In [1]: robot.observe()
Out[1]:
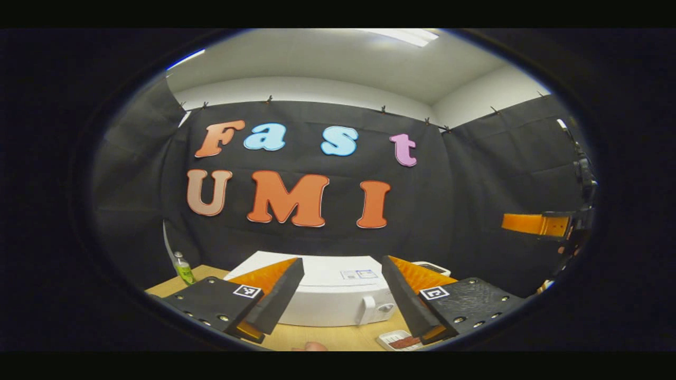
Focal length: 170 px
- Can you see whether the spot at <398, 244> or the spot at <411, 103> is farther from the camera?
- Farther: the spot at <411, 103>
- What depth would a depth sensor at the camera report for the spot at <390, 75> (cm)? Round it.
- About 113 centimetres.
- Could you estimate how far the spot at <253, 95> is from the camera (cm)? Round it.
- It's roughly 104 centimetres from the lens.
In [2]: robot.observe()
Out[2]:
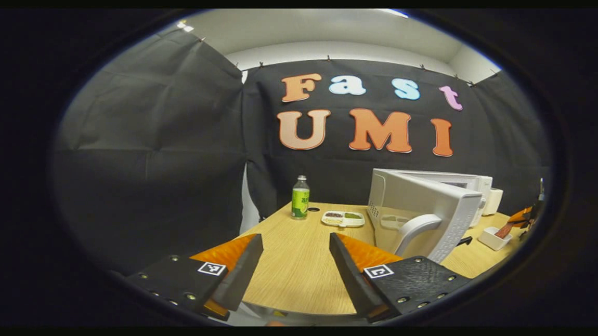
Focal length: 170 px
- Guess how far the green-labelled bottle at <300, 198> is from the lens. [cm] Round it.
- Estimated at 58 centimetres.
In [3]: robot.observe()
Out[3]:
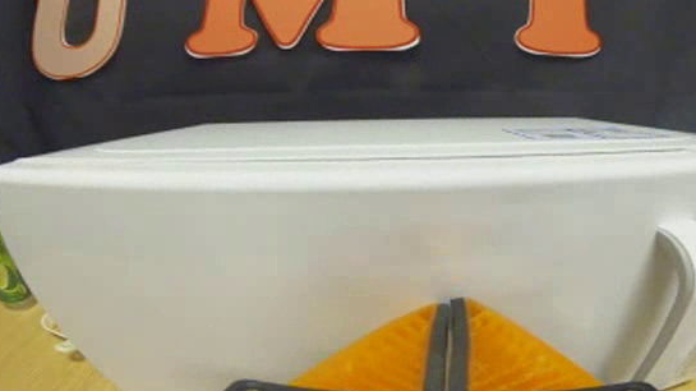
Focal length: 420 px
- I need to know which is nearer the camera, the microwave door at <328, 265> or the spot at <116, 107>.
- The microwave door at <328, 265> is the nearer one.
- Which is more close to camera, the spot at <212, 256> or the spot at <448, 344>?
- The spot at <448, 344> is nearer the lens.
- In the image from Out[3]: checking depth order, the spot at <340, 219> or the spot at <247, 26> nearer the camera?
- It's the spot at <340, 219>.
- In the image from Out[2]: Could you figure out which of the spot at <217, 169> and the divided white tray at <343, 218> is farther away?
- The spot at <217, 169> is further.
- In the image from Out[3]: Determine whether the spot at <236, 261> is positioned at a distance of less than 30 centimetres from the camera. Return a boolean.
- True
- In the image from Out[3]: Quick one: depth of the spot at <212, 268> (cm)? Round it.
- Roughly 15 centimetres.
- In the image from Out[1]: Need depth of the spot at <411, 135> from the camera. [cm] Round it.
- It's 95 centimetres away.
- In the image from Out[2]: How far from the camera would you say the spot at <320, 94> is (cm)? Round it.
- 95 centimetres from the camera.
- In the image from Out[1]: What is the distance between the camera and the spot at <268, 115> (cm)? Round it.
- I'd say 85 centimetres.
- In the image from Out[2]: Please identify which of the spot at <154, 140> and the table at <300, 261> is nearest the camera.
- The table at <300, 261> is in front.
